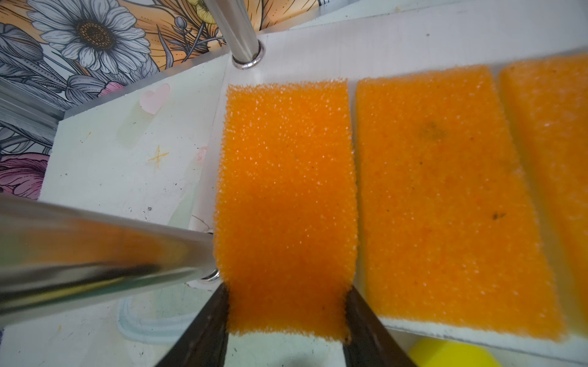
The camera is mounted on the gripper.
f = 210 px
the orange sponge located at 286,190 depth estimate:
9.9 centimetres
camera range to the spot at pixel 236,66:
17.7 centimetres
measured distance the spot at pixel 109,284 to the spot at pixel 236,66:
16.8 centimetres
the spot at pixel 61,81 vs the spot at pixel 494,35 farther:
the spot at pixel 61,81
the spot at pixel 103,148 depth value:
28.4 centimetres
